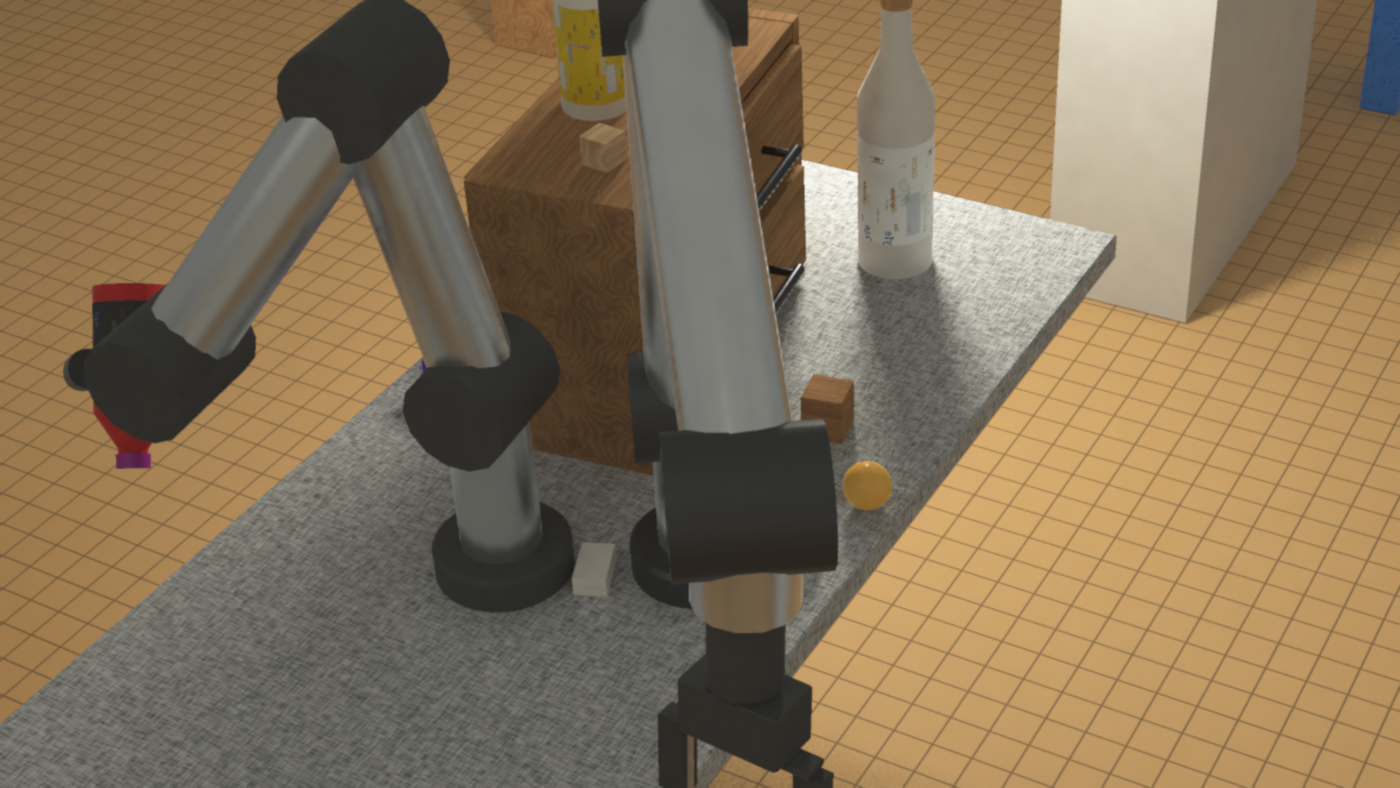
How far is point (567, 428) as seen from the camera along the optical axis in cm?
196.8

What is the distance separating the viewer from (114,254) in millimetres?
3485

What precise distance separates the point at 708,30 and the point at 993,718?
4.453 feet

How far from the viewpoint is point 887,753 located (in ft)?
8.226

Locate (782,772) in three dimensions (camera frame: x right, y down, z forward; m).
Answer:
(0.094, 0.431, 2.491)

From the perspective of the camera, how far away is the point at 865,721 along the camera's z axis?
100.43 inches

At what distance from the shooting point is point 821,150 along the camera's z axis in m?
3.650

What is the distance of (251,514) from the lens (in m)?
1.942

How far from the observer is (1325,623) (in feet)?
8.695

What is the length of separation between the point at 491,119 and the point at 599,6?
7.986 feet

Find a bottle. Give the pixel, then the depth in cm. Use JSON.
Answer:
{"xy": [895, 154], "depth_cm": 212.0}

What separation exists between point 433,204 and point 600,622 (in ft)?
1.265

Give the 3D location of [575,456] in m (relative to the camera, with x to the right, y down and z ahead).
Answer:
(-0.113, 0.057, 1.984)

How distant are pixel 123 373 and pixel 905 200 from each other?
2.738 feet

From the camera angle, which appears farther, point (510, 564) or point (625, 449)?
point (625, 449)

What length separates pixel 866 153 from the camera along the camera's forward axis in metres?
2.137

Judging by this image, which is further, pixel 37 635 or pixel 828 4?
pixel 828 4

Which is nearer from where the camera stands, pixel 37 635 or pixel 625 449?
pixel 625 449
